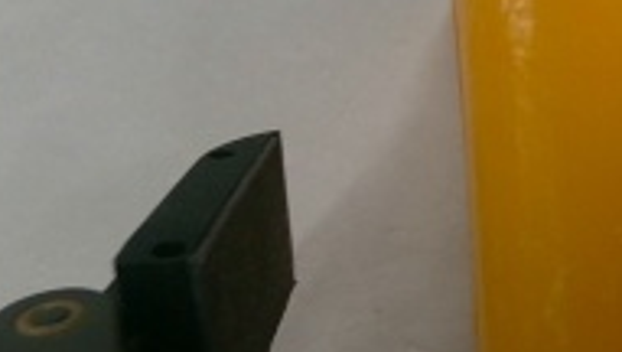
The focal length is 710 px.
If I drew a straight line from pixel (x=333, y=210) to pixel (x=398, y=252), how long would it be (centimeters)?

That's roughly 1.5 cm.

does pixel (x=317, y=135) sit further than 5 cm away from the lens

yes

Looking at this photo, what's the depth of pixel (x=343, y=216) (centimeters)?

13.4 cm from the camera.

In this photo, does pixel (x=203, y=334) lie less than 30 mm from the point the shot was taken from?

no

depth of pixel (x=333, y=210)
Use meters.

Around 0.135 m.

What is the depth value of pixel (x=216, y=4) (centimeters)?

Depth: 14.3 cm.

